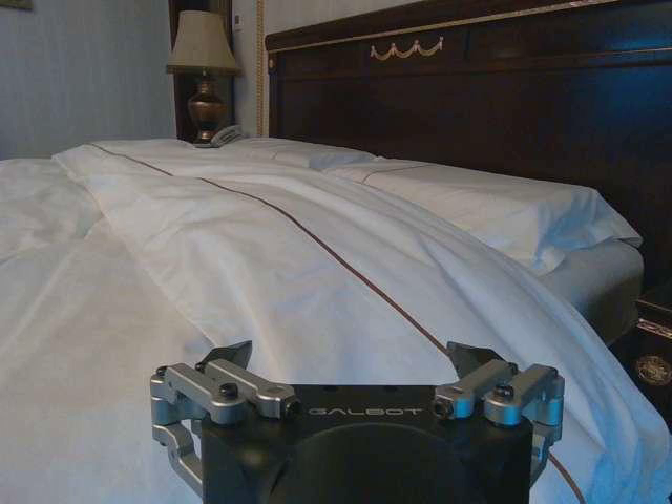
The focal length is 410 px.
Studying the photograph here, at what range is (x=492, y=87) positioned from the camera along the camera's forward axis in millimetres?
1246

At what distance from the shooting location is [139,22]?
3.238 m

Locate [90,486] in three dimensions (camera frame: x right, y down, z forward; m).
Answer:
(-0.150, 0.145, 0.255)

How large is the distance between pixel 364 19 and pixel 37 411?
5.523 ft

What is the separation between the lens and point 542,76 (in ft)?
3.702

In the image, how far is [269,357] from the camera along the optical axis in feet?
1.146

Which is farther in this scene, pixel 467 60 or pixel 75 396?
pixel 467 60

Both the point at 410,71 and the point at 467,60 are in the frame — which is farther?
the point at 410,71

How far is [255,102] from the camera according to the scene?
245.4 cm

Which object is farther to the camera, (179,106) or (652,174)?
(179,106)

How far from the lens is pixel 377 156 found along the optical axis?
5.337ft

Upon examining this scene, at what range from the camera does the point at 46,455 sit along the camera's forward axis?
27.2cm

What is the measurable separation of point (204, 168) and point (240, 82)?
2.031m

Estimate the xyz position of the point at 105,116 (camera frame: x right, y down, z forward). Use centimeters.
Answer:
(-180.8, -111.8, 327.9)

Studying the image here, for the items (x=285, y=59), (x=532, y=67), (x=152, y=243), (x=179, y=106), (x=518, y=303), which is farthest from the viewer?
(x=179, y=106)

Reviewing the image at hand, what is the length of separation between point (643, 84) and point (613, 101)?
0.209ft

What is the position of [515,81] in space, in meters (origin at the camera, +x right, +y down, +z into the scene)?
(0.537, -0.507, 1.191)

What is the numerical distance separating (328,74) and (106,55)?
2306 millimetres

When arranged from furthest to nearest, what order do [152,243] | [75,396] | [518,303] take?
[152,243] → [518,303] → [75,396]

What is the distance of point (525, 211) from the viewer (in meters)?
0.802

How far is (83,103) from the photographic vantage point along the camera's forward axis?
10.400 feet

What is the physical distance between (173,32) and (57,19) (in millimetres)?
791

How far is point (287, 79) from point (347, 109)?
51.1 centimetres
